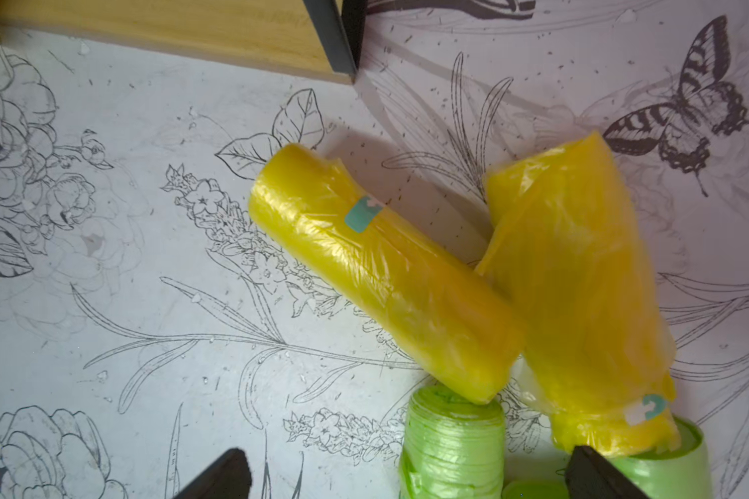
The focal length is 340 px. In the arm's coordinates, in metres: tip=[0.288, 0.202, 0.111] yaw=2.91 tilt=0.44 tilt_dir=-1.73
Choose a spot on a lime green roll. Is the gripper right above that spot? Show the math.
Lime green roll: pixel (454, 441)
Going straight down, the gripper lands at: (416, 364)
Offset right in the picture: about 0.019 m
Offset up in the picture: about -0.022 m
Picture right, in the arm's axes = (cos(yaw), sin(yaw)) = (cos(2.91), sin(2.91)) = (-0.973, 0.230)
Picture up, in the arm's axes = (-sin(yaw), cos(yaw)) = (-0.230, -0.973)
Move = offset right * picture right + offset up * picture up = 0.019 * (-0.973, 0.230) + (-0.022) * (-0.230, -0.973) = (-0.013, 0.026) m
New position = tip + move = (0.288, 0.202) + (-0.013, 0.026) = (0.275, 0.228) m
Distance to move = sqrt((-0.013)^2 + 0.026^2) = 0.029 m
Lined up (within 0.02 m)? 0.029 >= 0.02, so no
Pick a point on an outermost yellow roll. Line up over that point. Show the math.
Outermost yellow roll: pixel (451, 323)
Going straight down, the gripper lands at: (416, 364)
Offset right in the picture: about 0.016 m
Offset up in the picture: about 0.031 m
Picture right, in the arm's axes = (cos(yaw), sin(yaw)) = (cos(2.91), sin(2.91)) = (-0.973, 0.230)
Picture up, in the arm's axes = (-sin(yaw), cos(yaw)) = (-0.230, -0.973)
Move = offset right * picture right + offset up * picture up = 0.016 * (-0.973, 0.230) + 0.031 * (-0.230, -0.973) = (-0.023, -0.026) m
New position = tip + move = (0.288, 0.202) + (-0.023, -0.026) = (0.265, 0.176) m
Distance to move = sqrt((-0.023)^2 + (-0.026)^2) = 0.035 m
Lined up already (within 0.02 m)? 0.035 >= 0.02, so no
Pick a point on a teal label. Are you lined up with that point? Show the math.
Teal label: pixel (361, 215)
Going straight down, the gripper lands at: (416, 364)
Offset right in the picture: about -0.024 m
Offset up in the picture: about 0.076 m
Picture right, in the arm's axes = (cos(yaw), sin(yaw)) = (cos(2.91), sin(2.91)) = (-0.973, 0.230)
Picture up, in the arm's axes = (-sin(yaw), cos(yaw)) = (-0.230, -0.973)
Move = offset right * picture right + offset up * picture up = -0.024 * (-0.973, 0.230) + 0.076 * (-0.230, -0.973) = (0.006, -0.079) m
New position = tip + move = (0.288, 0.202) + (0.006, -0.079) = (0.294, 0.123) m
Distance to move = sqrt(0.006^2 + (-0.079)^2) = 0.079 m
Lined up (within 0.02 m)? 0.079 >= 0.02, so no
